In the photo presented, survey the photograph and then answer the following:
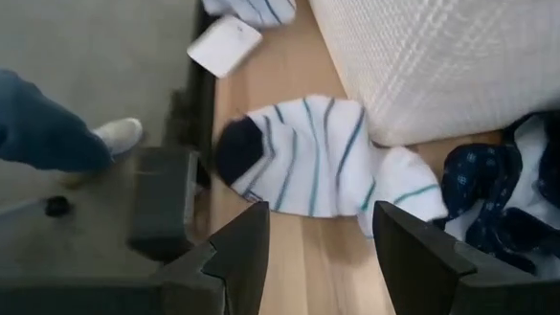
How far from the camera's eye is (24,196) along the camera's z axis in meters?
0.952

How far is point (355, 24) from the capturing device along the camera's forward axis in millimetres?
182

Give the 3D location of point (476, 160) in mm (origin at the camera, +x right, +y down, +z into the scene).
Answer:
(120, 2, 184)

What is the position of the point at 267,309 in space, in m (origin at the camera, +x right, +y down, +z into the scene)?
(-0.006, 0.079, 0.160)

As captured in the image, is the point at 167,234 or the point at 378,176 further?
the point at 378,176

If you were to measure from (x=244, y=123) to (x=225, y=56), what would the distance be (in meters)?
0.063

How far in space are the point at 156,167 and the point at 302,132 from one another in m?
0.091

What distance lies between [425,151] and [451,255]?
0.524 ft

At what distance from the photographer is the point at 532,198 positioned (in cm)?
18.7

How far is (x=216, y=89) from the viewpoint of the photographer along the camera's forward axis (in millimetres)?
222

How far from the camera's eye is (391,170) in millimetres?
175

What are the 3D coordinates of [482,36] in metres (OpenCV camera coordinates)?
(0.076, -0.045, 0.113)

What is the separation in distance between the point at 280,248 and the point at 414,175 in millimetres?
84

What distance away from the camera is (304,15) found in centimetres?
26.0

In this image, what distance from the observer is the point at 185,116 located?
20.4 cm

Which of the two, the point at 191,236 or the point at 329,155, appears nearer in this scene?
the point at 191,236

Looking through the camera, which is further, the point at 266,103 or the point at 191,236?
the point at 266,103

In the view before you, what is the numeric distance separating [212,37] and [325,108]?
104mm

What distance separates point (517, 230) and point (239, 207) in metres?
0.165

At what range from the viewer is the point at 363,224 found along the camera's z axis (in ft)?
0.561

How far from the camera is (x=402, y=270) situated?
0.262 feet
